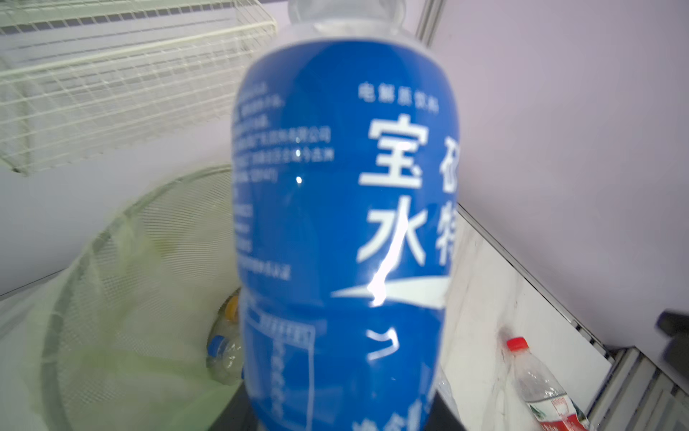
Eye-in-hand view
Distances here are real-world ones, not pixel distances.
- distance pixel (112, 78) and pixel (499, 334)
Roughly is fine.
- ~0.76 m
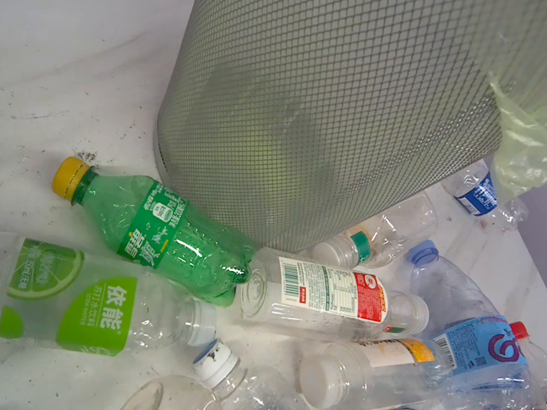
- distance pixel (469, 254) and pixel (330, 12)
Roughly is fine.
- ~0.51 m
